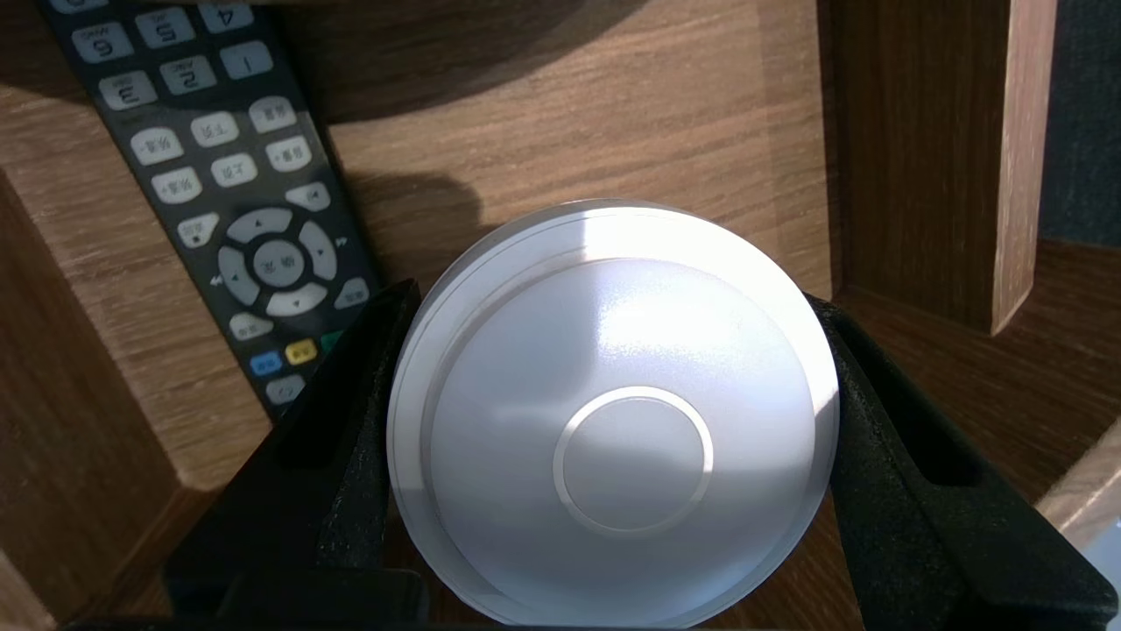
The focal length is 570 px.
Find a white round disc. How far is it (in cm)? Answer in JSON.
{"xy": [614, 412], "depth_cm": 8.6}
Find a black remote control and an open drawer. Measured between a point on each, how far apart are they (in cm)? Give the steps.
Black remote control: at (236, 202), depth ≈ 15.1 cm
Open drawer: at (614, 114), depth ≈ 18.3 cm
Offset in the image plane ≈ 10.9 cm
Depth offset = 18.3 − 15.1 = 3.2 cm
Distance = √(offset in the image plane² + depth offset²) = √(10.9² + 3.2²) = 11.4 cm
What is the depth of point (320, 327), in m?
0.167
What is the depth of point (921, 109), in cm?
16.2
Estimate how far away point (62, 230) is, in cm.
16.1
